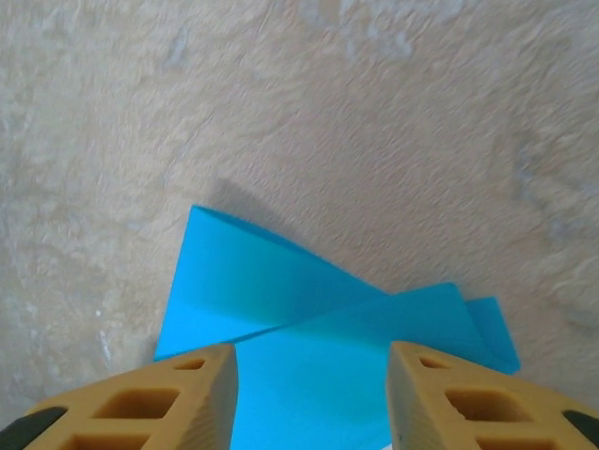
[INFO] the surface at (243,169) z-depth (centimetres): 10.5
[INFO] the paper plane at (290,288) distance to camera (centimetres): 10.5
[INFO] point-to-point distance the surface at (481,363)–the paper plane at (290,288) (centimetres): 4.6
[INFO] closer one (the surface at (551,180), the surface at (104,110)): surface at (551,180)
